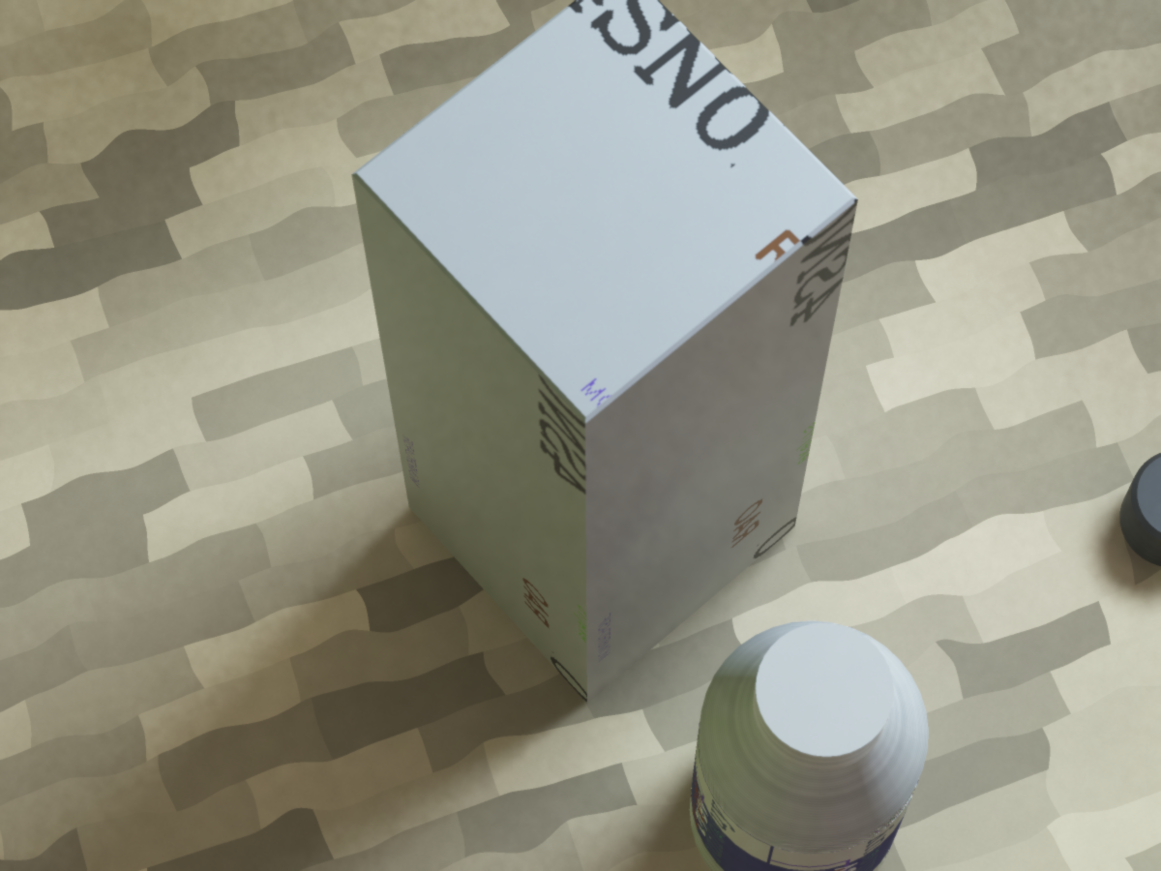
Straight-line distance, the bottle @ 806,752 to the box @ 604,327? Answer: Approx. 4.7 inches.
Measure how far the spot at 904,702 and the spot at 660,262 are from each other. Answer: Approx. 5.5 inches.
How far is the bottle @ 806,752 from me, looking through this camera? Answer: Approx. 25.8 inches.
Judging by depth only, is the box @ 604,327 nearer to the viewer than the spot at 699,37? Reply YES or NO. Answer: YES.
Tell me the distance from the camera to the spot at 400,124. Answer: Approx. 32.8 inches.
